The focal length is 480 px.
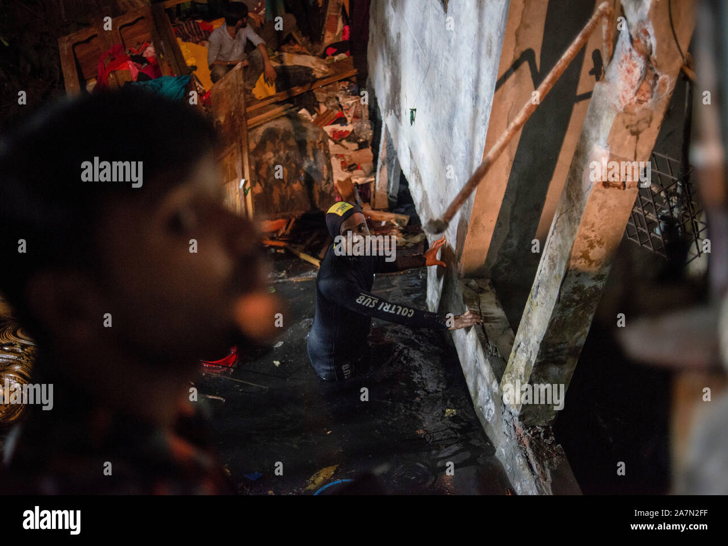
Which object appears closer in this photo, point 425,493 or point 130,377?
point 130,377

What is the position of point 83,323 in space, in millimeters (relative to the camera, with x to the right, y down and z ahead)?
(-422, 76, 721)

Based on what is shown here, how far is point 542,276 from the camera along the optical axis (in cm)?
299

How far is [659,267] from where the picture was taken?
16.2 feet

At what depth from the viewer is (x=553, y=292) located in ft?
9.24

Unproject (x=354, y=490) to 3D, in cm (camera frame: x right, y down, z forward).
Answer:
(-2, 51, 113)

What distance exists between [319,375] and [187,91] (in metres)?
6.36

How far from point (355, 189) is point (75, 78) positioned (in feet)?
20.2

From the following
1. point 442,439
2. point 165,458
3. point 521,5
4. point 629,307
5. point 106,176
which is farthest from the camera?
point 629,307

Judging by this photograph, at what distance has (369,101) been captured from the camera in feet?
37.7

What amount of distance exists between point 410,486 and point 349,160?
26.2 ft

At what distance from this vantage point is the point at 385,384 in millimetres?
4609

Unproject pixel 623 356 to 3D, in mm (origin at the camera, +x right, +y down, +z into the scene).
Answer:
(2521, 816, 4650)

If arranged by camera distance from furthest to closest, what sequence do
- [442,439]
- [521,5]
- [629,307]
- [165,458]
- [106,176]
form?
[629,307], [442,439], [521,5], [165,458], [106,176]

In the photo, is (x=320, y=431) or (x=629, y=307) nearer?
(x=320, y=431)

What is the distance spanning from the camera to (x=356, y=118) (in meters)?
11.3

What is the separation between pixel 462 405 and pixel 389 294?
239 cm

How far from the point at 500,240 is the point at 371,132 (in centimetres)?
741

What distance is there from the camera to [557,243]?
2786 millimetres

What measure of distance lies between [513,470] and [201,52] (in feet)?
37.7

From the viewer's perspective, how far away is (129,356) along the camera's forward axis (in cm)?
76

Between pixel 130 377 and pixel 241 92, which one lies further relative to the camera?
pixel 241 92

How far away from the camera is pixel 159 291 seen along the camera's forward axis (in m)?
0.72
